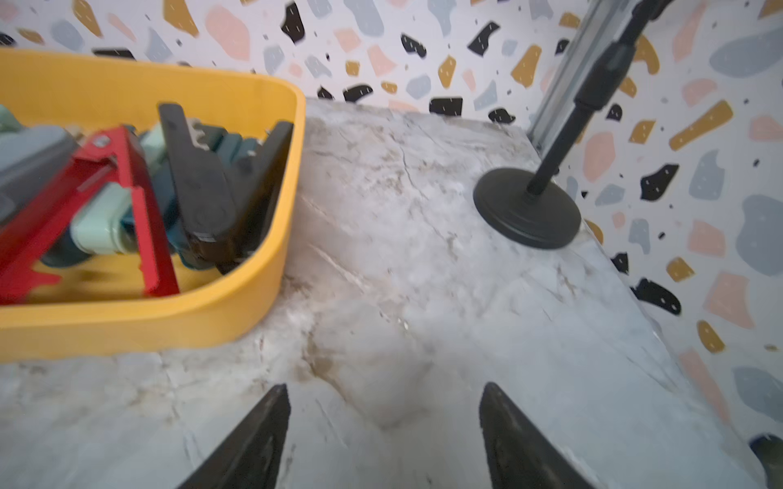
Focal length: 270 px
How far does the black stand @ (x=536, y=216) sit from the gripper fingertips? In inches, please.
9.9 inches
